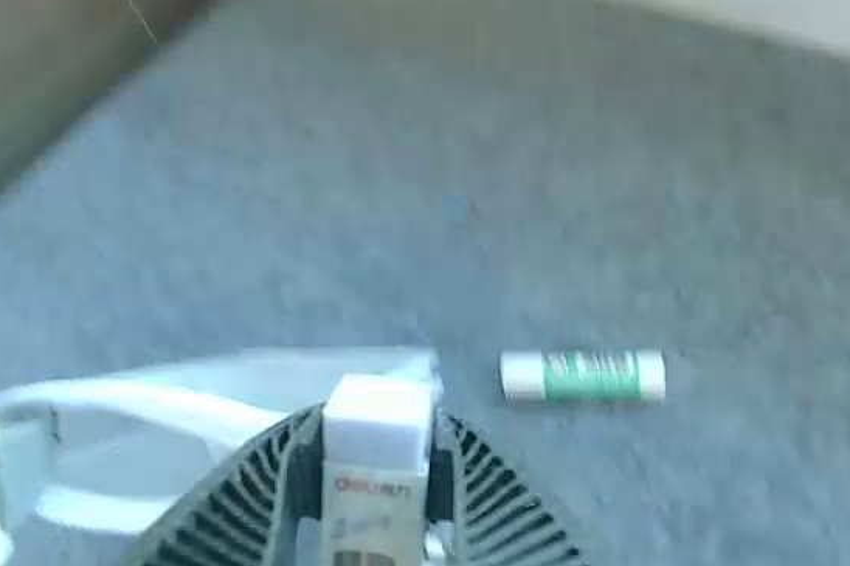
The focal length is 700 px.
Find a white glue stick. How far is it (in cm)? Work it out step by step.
Pixel: (582, 376)
Endpoints: (500, 376), (666, 376)
Apparent span = 666 - 500 = 166 px
Actual span ≈ 8.2 cm
Distance from the camera = focal length · actual span / apparent span = 700 · 8.2 / 166 = 34.6 cm
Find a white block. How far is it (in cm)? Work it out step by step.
Pixel: (369, 543)
Endpoints: (321, 520), (424, 522)
Apparent span = √((424 - 321)² + (522 - 520)²) = 103 px
Actual span ≈ 1.8 cm
Distance from the camera = focal length · actual span / apparent span = 700 · 1.8 / 103 = 12.2 cm
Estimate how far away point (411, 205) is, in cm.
46.7
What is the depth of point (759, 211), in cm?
39.7
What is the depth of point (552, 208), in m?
0.435
